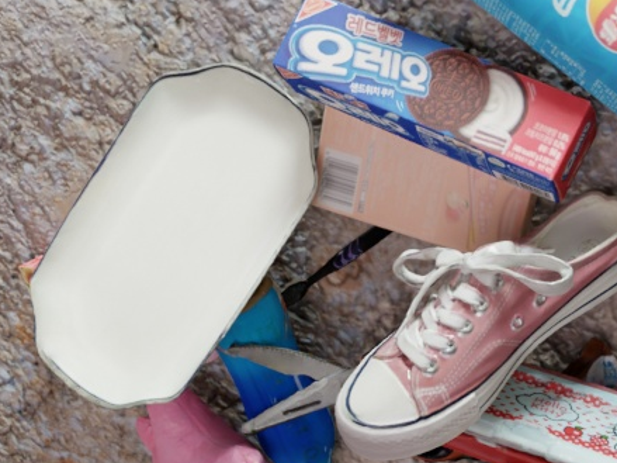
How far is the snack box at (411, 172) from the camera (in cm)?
89.1
